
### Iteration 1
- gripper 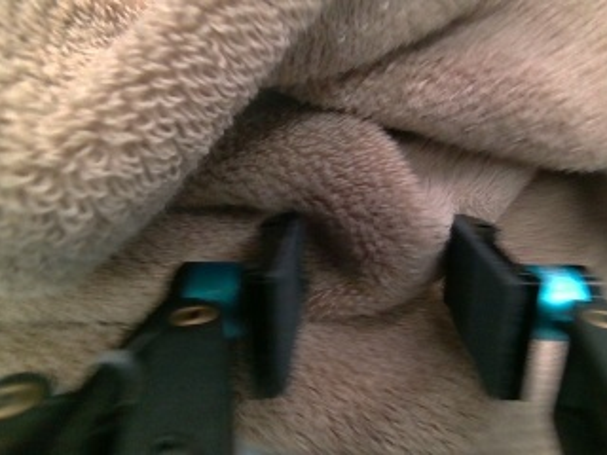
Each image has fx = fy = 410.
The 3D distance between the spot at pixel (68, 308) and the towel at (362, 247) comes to 6 centimetres.
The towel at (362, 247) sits 9 centimetres from the camera.
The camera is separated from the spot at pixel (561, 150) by 10 centimetres.
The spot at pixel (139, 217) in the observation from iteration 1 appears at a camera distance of 7 centimetres.

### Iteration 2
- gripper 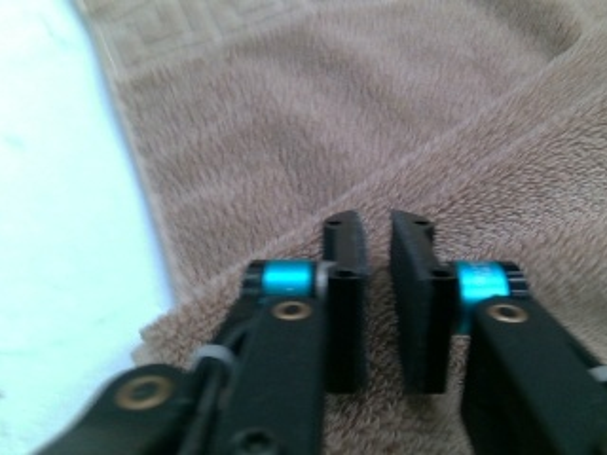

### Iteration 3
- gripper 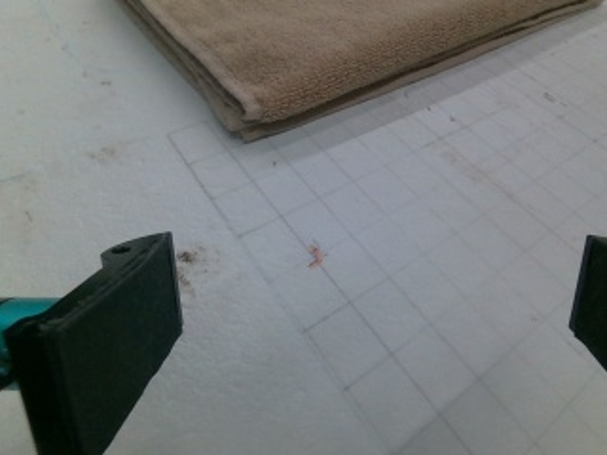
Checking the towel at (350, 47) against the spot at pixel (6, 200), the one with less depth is the spot at pixel (6, 200).
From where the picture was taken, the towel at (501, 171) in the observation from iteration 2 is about 13 centimetres away.
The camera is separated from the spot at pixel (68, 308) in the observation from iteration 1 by 9 centimetres.
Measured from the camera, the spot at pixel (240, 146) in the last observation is 20 centimetres away.
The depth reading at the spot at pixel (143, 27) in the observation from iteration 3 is 25 centimetres.
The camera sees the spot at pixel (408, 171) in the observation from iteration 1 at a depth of 9 centimetres.
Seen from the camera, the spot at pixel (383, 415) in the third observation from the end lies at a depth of 9 centimetres.
